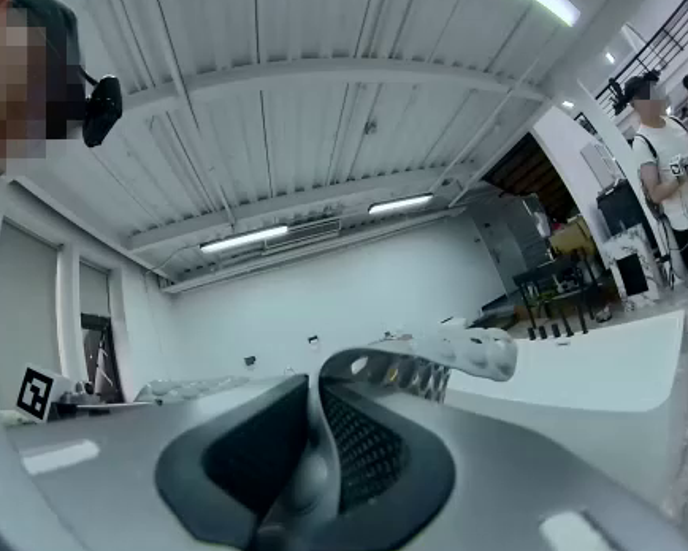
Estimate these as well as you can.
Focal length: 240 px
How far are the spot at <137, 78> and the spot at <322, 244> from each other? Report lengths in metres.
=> about 3.30 m
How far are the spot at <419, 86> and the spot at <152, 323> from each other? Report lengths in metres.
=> about 4.30 m
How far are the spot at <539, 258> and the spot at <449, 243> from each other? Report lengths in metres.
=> about 1.91 m
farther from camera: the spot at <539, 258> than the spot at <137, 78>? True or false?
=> true
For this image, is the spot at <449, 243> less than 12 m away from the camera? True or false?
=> true
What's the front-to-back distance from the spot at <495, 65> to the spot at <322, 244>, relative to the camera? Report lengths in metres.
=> about 2.20 m
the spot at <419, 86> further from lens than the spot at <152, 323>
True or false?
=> false
